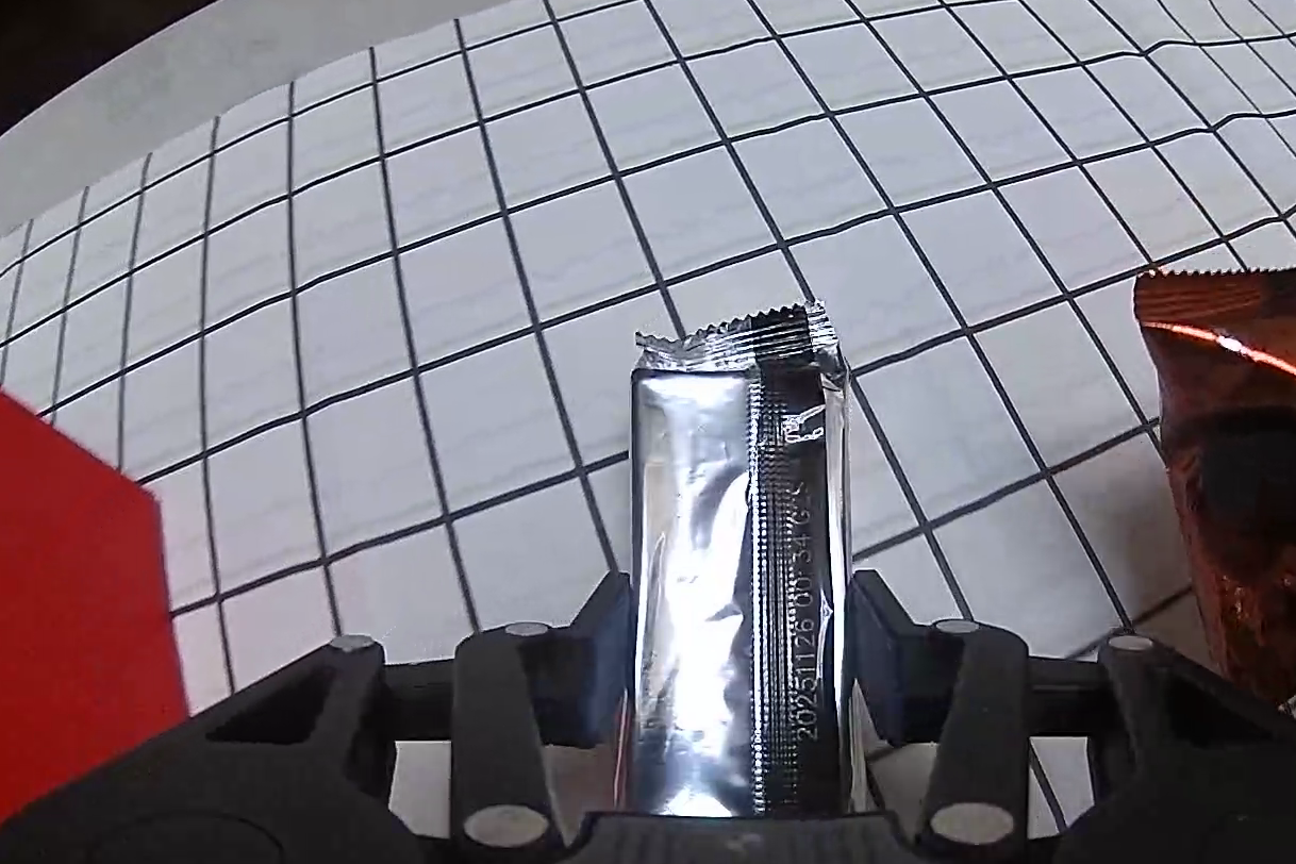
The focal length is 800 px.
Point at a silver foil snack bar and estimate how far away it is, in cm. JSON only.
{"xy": [740, 679], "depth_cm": 13.8}
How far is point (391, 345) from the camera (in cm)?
22.6
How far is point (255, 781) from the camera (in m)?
0.06
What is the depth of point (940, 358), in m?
0.22
